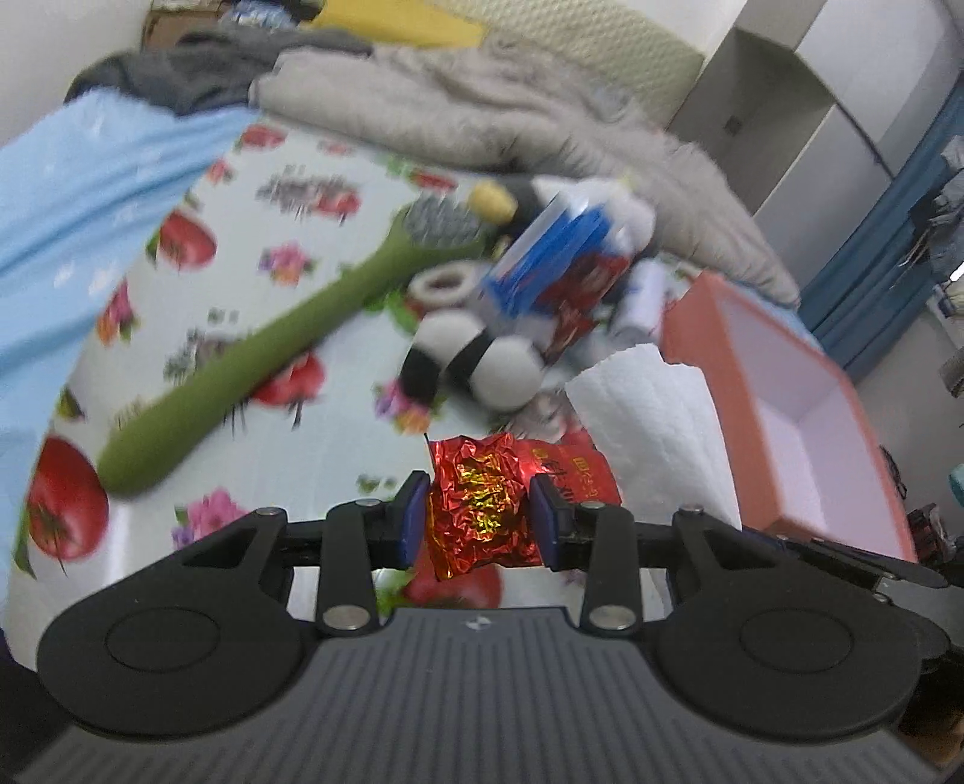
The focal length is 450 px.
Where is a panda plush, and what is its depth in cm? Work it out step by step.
Pixel: (453, 350)
Edges: (412, 342), (532, 398)
Span in the image = sqrt((532 - 412)^2 + (398 - 342)^2) = 132 px
True span: about 10.2 cm
Depth = focal length * true span / span in the image = 450 * 10.2 / 132 = 34.8 cm
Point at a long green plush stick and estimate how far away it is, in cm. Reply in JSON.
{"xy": [429, 232], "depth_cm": 43.3}
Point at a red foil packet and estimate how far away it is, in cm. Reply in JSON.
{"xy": [476, 499], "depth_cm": 14.8}
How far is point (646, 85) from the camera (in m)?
1.629
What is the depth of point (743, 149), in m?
1.788
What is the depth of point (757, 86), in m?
1.584
